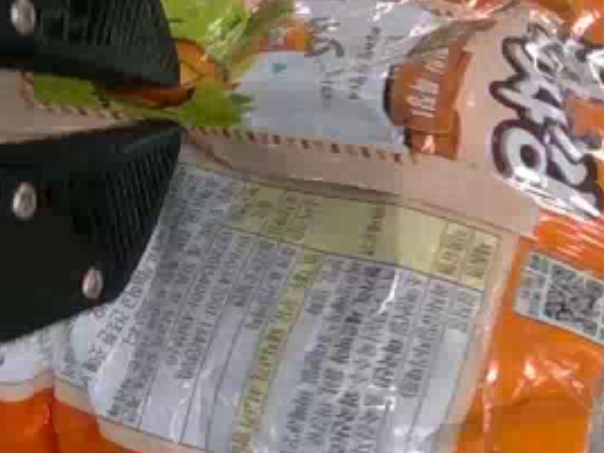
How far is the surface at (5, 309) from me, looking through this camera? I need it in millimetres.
145 mm
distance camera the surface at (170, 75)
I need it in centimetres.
18.4 cm
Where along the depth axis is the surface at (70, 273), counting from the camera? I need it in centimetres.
15.7 cm
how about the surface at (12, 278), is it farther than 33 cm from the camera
No
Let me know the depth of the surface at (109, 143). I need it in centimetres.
16.3 cm
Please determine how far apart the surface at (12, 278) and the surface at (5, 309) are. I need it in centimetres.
0.5 cm
